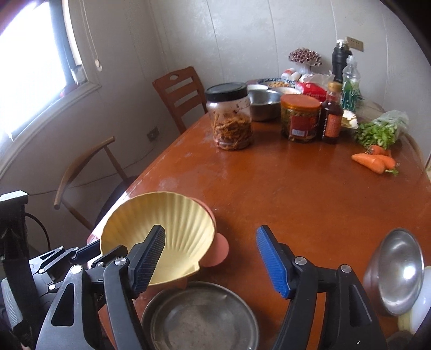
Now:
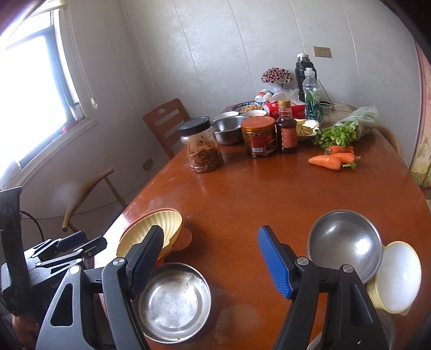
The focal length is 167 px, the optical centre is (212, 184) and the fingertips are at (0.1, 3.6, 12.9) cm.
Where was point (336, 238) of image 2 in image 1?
[388, 257]
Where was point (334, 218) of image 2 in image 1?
[393, 236]
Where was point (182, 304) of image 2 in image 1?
[212, 333]
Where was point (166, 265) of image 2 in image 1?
[189, 284]
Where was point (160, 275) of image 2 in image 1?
[180, 294]
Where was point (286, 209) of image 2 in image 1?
[336, 213]
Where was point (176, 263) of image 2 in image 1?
[203, 283]
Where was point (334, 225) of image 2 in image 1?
[390, 243]
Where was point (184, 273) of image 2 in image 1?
[214, 294]
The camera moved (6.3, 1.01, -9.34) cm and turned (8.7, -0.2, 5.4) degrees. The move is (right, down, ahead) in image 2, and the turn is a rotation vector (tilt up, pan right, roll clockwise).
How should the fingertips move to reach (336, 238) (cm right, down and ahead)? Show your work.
Same point in image 1: (388, 257)
Lens distortion: too large to triangulate
Depth ~ 17.9 cm
Right of the camera ~ 17.5 cm
Down from the camera ~ 7.7 cm
From the fingertips = (right, down, depth) - fingertips = (17.5, 7.7, 17.9) - (0.1, 3.6, 12.9) = (17.4, 4.1, 5.0) cm
If I closed now, would that point be between the fingertips? no
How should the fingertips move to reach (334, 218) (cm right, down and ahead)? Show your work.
Same point in image 1: (393, 236)
Lens distortion: too large to triangulate
Depth ~ 18.6 cm
Right of the camera ~ 17.3 cm
Down from the camera ~ 4.8 cm
From the fingertips = (right, down, depth) - fingertips = (17.3, 4.8, 18.6) - (0.1, 3.6, 12.9) = (17.2, 1.2, 5.7) cm
If I closed now, would that point be between the fingertips? no
